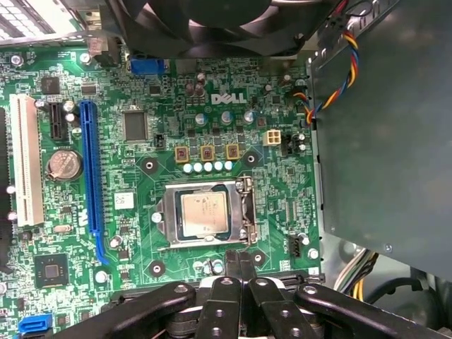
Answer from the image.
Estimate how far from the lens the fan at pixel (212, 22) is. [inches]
4.9 in

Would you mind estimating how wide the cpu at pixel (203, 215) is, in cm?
3.3 cm

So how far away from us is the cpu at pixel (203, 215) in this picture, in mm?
202 mm

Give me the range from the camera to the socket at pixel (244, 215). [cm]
20.9 cm

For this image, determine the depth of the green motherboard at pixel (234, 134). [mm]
212 mm

